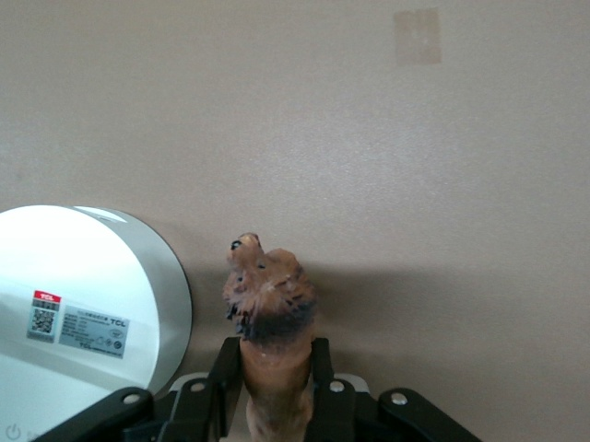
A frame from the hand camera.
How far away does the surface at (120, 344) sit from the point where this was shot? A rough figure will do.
172 mm, roughly.
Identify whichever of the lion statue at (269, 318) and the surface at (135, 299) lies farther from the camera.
The more distant is the surface at (135, 299).
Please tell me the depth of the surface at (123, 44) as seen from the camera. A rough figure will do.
Approximately 200 mm.
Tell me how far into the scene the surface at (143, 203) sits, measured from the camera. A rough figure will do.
About 199 mm.
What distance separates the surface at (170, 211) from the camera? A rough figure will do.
Estimated at 197 mm.
